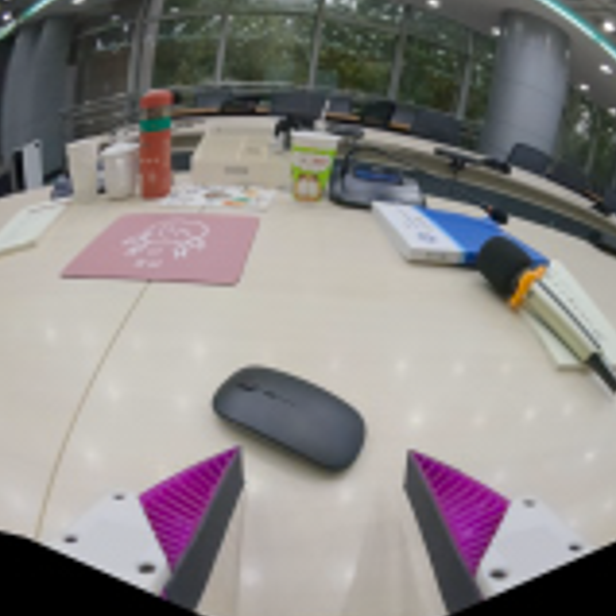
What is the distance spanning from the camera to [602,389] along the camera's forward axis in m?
0.287

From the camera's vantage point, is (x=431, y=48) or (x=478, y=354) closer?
(x=478, y=354)

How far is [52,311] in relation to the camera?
309 mm

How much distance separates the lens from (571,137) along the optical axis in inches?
145.46

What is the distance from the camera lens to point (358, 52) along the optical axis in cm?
397.1

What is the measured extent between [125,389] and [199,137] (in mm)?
1727

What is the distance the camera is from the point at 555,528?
0.065 m

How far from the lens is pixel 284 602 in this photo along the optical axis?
0.433 feet

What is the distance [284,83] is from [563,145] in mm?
4545

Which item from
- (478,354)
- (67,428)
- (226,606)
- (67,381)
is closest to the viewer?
(226,606)

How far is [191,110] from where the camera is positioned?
3033mm

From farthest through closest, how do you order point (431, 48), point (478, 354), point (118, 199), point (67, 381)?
point (431, 48)
point (118, 199)
point (478, 354)
point (67, 381)

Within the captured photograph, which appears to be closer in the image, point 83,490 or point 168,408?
point 83,490

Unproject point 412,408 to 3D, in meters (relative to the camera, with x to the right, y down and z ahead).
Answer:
(0.085, 0.081, 0.258)

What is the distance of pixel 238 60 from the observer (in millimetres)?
3910

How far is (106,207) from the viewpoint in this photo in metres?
0.575

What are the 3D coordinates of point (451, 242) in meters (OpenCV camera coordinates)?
(0.222, -0.106, 0.490)

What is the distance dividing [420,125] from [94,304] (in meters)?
3.430

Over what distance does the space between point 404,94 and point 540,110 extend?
7.656 ft

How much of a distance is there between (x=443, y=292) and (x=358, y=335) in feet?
0.521

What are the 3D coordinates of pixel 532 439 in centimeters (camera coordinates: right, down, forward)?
(19.7, 11.4, 23.3)

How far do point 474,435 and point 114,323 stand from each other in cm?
35.1

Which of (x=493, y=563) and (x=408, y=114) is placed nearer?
(x=493, y=563)
